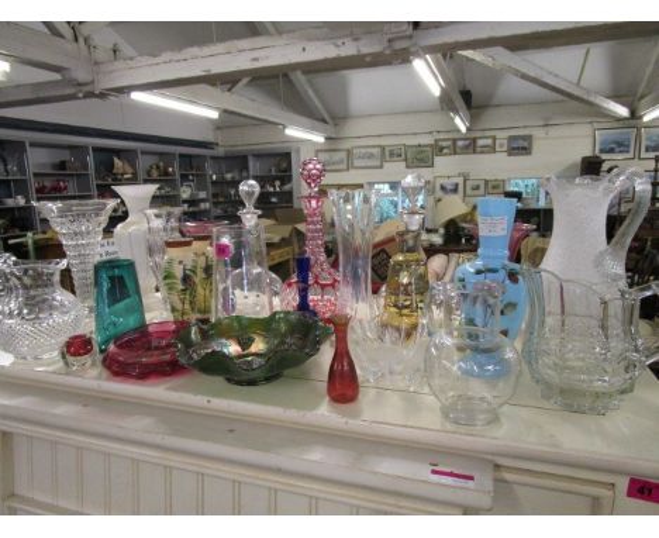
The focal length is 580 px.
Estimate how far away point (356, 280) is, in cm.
87.1
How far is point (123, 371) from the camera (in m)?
0.766
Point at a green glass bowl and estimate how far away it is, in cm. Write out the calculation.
Pixel: (251, 345)
Edge pixels: (179, 354), (331, 333)
Apparent size = √((331 − 179)² + (354 − 333)²) = 153 px
Actual size ≈ 20.5 cm
Depth = focal length × actual size ÷ apparent size = 580 × 20.5 ÷ 153 = 77.7 cm
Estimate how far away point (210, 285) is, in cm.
91.4
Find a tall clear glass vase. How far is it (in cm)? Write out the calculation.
Pixel: (356, 273)
Edge pixels: (349, 190), (369, 382)
Apparent size = √((369 − 349)² + (382 − 190)²) = 193 px
Actual size ≈ 28.2 cm
Depth = focal length × actual size ÷ apparent size = 580 × 28.2 ÷ 193 = 84.7 cm
